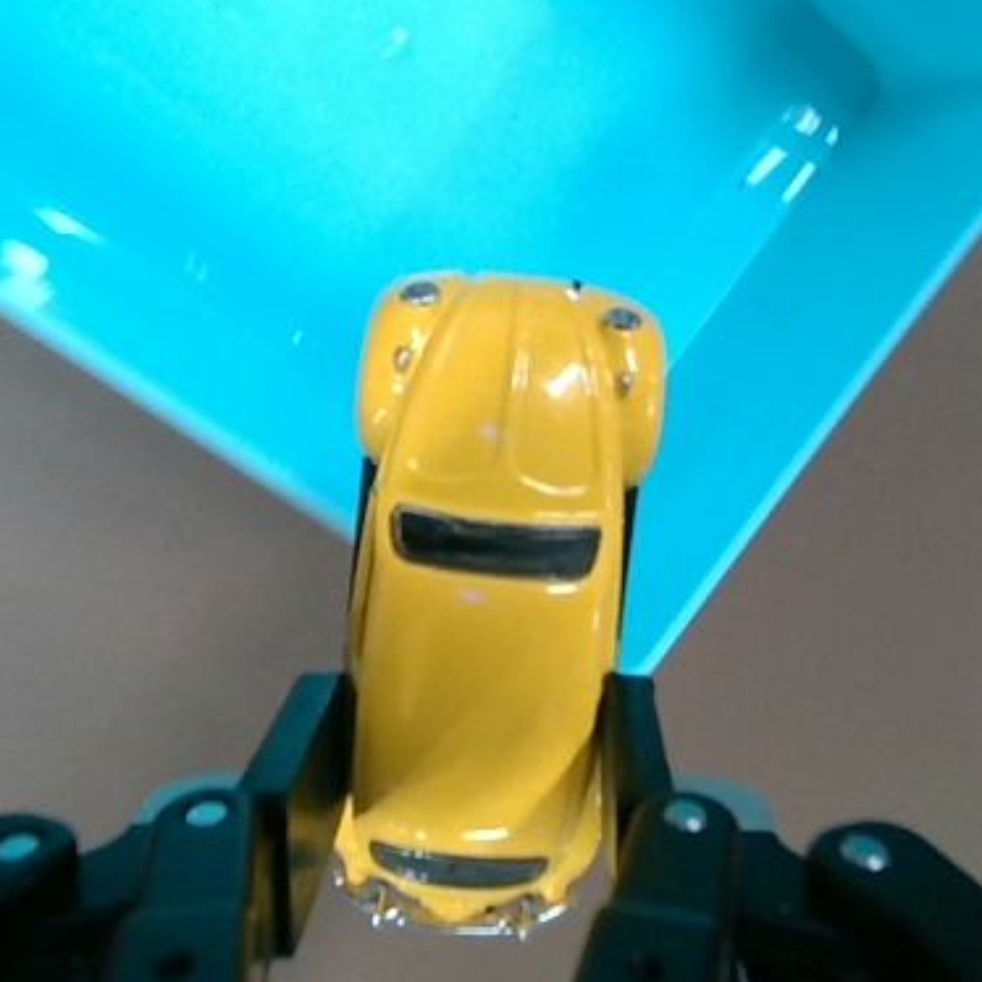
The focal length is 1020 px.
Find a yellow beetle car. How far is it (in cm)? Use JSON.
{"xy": [513, 392], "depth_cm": 15.0}
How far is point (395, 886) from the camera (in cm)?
15.0
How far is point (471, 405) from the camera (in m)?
0.149
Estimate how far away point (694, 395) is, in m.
0.370
